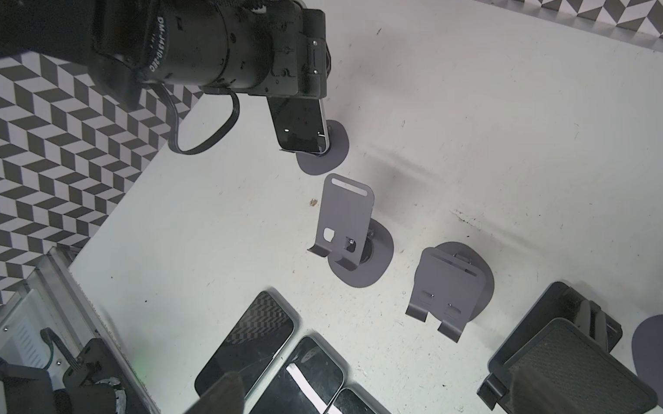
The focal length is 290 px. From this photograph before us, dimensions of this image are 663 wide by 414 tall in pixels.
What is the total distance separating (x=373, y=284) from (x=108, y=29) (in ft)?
0.96

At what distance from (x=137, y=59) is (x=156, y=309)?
1.239 feet

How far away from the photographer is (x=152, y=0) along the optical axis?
172 millimetres

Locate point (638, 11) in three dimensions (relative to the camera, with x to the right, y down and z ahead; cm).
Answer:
(36.6, -22.2, 31.7)

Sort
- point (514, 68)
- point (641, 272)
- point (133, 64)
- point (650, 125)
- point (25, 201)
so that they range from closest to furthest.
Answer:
1. point (133, 64)
2. point (641, 272)
3. point (650, 125)
4. point (514, 68)
5. point (25, 201)

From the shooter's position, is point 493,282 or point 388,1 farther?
point 388,1

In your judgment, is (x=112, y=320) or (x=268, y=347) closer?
(x=268, y=347)

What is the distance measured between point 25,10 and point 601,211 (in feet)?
1.46

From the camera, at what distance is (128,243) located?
0.52m

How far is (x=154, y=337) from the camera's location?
0.43 metres

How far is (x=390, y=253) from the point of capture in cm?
34.6

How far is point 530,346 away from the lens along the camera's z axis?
0.632 feet

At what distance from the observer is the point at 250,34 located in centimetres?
24.0

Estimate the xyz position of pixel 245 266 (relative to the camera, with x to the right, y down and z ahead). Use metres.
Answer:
(-0.116, 0.081, 0.419)

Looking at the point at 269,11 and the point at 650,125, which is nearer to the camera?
the point at 269,11

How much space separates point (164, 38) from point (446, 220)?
29.8cm

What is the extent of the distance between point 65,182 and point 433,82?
0.62 meters

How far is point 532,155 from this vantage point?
32.5 cm

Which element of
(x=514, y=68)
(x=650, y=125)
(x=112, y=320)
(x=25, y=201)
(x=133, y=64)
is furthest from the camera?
(x=25, y=201)

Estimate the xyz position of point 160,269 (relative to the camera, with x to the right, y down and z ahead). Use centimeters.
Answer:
(-25.7, 9.2, 47.5)

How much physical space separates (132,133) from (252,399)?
495 mm

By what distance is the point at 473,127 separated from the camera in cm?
36.5

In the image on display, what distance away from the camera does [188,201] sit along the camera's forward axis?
50.3cm
